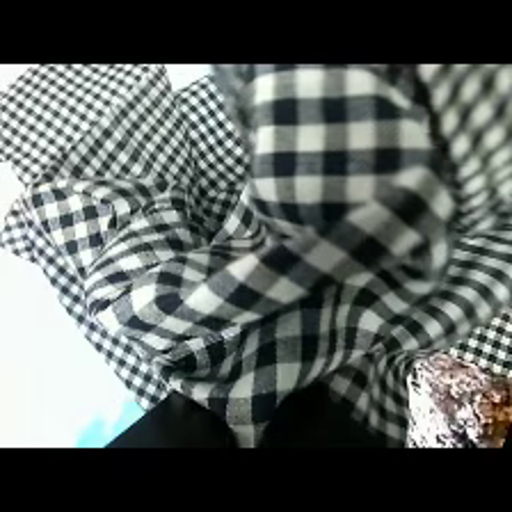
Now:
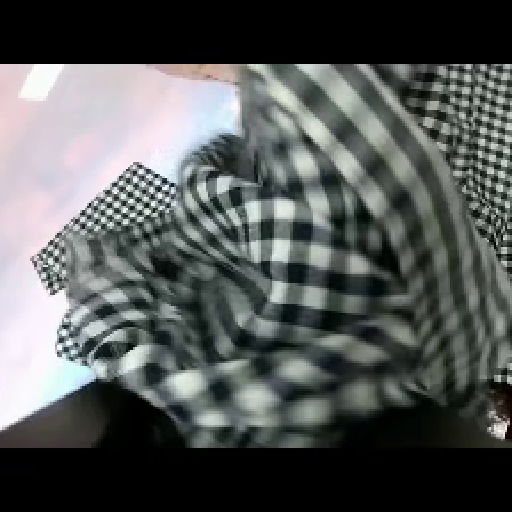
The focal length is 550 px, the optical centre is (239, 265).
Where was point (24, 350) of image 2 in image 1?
out of view
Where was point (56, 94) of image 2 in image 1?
out of view
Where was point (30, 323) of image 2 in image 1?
out of view
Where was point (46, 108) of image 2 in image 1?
out of view
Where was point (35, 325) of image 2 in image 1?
out of view
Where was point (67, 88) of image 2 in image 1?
out of view
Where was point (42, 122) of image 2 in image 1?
out of view
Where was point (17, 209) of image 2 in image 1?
out of view
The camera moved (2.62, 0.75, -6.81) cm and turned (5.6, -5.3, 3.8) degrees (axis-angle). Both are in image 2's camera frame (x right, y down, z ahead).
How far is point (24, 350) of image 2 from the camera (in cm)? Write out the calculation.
Same point in image 1: out of view, so can't triangulate
Depth ≈ 50.3 cm
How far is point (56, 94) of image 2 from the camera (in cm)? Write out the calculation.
Same point in image 1: out of view, so can't triangulate
Depth ≈ 60.1 cm
